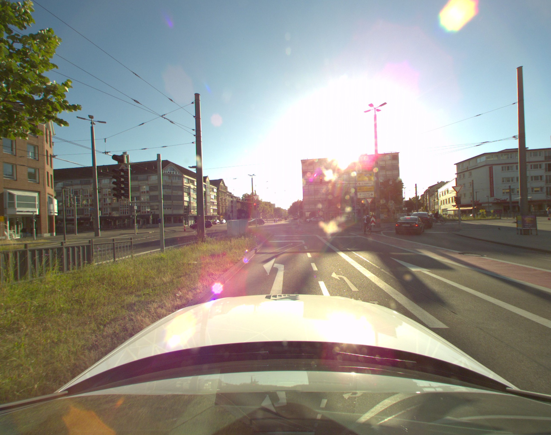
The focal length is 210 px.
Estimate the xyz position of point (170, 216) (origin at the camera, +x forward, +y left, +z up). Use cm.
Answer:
(6268, 3308, 5)

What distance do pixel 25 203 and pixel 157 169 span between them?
3384 centimetres

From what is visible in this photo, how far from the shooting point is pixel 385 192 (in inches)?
2198

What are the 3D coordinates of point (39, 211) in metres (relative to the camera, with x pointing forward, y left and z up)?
(29.57, 34.43, 0.74)

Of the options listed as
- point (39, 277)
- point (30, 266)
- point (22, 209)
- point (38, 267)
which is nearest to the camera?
point (38, 267)

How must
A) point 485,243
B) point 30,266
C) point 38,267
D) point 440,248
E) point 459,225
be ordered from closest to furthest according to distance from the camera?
point 38,267, point 30,266, point 440,248, point 485,243, point 459,225

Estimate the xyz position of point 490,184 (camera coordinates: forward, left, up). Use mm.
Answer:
(51448, -52591, 7938)

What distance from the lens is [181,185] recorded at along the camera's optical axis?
65.4 metres

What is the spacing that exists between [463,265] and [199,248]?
958cm

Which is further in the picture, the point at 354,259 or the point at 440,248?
the point at 440,248

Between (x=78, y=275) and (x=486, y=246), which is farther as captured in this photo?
(x=486, y=246)

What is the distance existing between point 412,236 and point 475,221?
24.1 metres

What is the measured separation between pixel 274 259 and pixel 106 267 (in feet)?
15.8

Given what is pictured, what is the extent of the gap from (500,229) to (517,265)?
16104mm

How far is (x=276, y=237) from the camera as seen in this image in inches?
632

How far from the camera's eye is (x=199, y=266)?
20.2 ft

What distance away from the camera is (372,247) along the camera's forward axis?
32.4 feet

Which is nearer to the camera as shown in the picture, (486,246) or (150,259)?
(150,259)

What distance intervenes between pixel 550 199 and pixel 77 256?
81.1 m

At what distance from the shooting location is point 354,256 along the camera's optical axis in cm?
785

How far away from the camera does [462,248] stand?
9351 millimetres

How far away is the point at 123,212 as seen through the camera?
207 feet

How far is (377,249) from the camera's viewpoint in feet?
30.9
